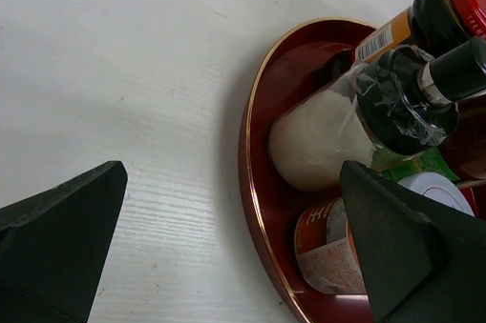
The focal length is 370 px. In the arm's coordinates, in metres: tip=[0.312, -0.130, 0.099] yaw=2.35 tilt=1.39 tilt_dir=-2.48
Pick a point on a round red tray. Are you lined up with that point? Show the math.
Round red tray: pixel (293, 70)
Where the gripper would land, going straight down: (157, 215)
Gap right in the picture ≈ 0.100 m
Gap up in the picture ≈ 0.133 m
Picture right, in the arm's axes = (cos(yaw), sin(yaw)) = (cos(2.35), sin(2.35)) = (-0.703, 0.711)
Picture up, in the arm's axes = (-sin(yaw), cos(yaw)) = (-0.711, -0.703)
Move = gap right × picture right + gap up × picture up = 0.100 × (-0.703, 0.711) + 0.133 × (-0.711, -0.703) = (-0.165, -0.022) m
Target = tip + move = (0.312, -0.130) + (-0.165, -0.022) = (0.147, -0.152) m
Length of the move = √((-0.165)² + (-0.022)²) = 0.166 m
Lined up (within 0.02 m)? 0.166 ≥ 0.02, so no
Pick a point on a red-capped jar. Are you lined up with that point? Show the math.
Red-capped jar: pixel (465, 6)
Where the gripper would land, going straight down: (157, 215)
Gap right in the picture ≈ 0.124 m
Gap up in the picture ≈ 0.107 m
Picture right, in the arm's axes = (cos(yaw), sin(yaw)) = (cos(2.35), sin(2.35)) = (-0.703, 0.711)
Picture up, in the arm's axes = (-sin(yaw), cos(yaw)) = (-0.711, -0.703)
Move = gap right × picture right + gap up × picture up = 0.124 × (-0.703, 0.711) + 0.107 × (-0.711, -0.703) = (-0.163, 0.013) m
Target = tip + move = (0.312, -0.130) + (-0.163, 0.013) = (0.149, -0.117) m
Length of the move = √((-0.163)² + 0.013²) = 0.164 m
Lined up (within 0.02 m)? 0.164 ≥ 0.02, so no
